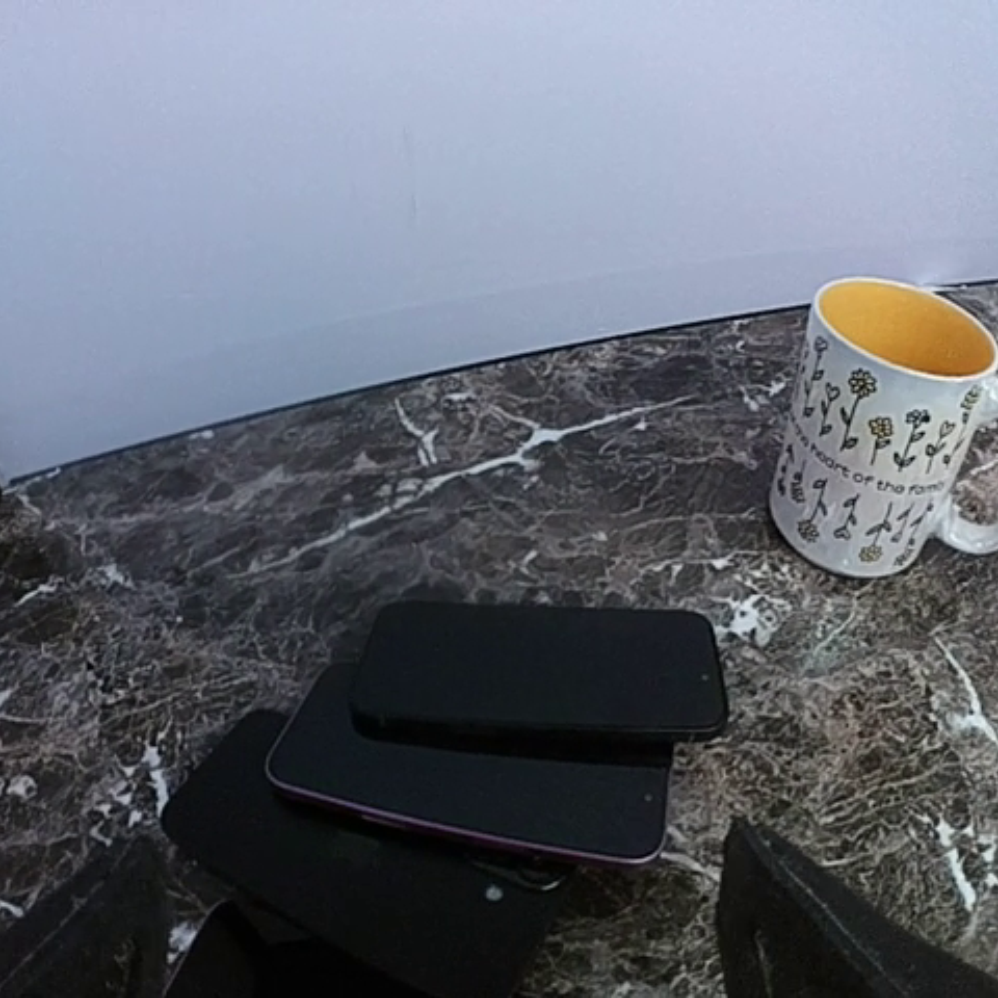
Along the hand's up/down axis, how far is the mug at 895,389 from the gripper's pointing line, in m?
0.03 up
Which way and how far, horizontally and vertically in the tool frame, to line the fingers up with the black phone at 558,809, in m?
0.04 right / 0.10 down
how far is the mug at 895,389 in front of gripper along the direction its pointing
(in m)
0.17
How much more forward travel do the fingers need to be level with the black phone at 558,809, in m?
0.10
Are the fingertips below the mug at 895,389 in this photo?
yes
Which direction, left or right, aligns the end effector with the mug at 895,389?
right
